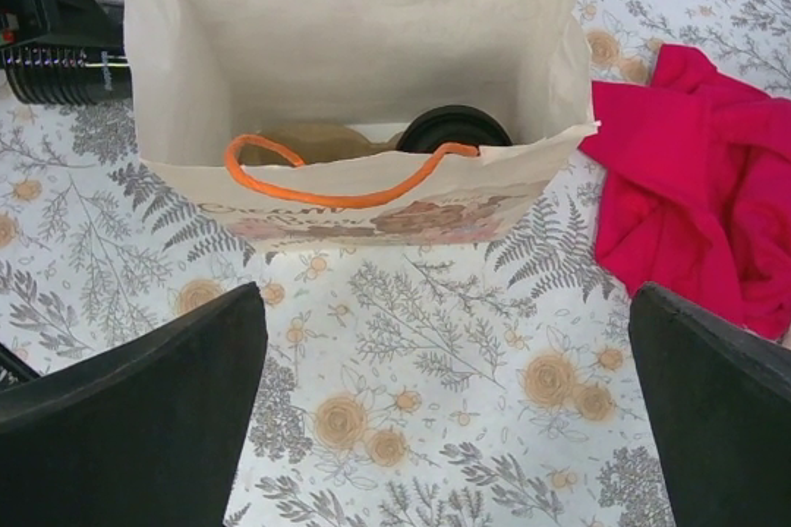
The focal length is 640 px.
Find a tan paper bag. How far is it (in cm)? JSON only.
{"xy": [359, 24], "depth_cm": 39.5}
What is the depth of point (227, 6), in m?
0.352
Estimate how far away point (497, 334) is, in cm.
52.9
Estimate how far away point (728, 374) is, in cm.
9.6
